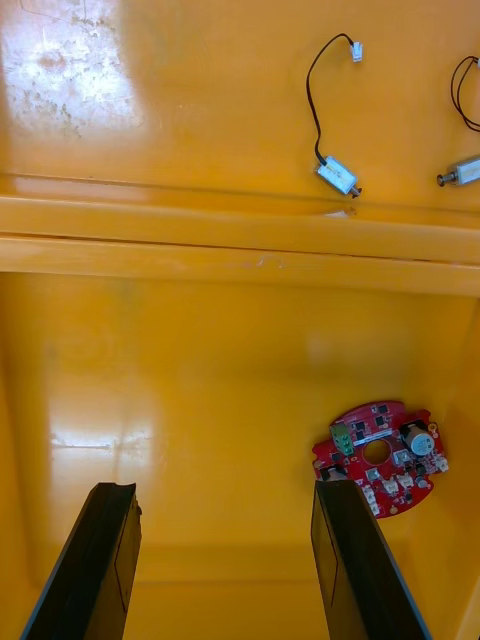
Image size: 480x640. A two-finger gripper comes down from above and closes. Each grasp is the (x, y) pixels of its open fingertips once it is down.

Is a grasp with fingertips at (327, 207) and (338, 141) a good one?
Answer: No

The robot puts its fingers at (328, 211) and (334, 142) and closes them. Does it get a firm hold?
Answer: No

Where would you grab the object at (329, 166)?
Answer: [[307, 158], [357, 191]]

